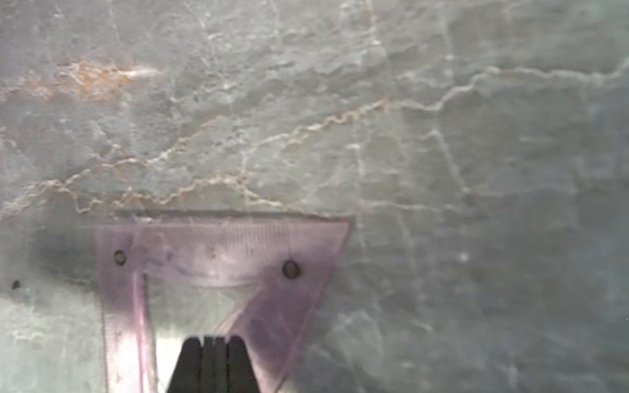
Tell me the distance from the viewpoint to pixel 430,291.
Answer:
4.1in
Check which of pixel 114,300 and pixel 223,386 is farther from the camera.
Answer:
pixel 114,300
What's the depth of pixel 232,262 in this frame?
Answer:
4.5in
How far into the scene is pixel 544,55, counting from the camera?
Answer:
3.7in
